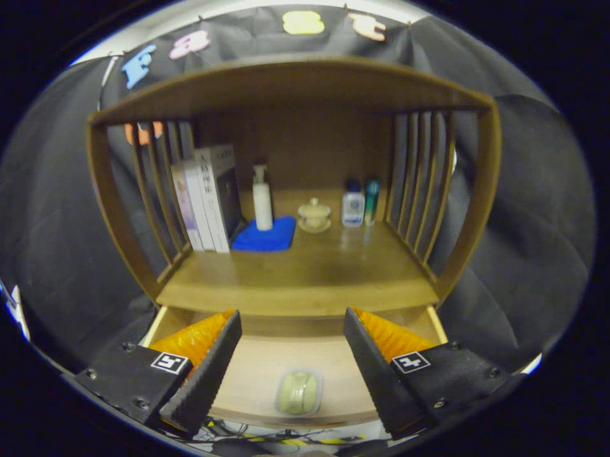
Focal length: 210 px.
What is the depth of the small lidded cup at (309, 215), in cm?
50.3
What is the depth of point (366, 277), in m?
0.351
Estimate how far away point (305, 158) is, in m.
0.484
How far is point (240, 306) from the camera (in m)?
0.302
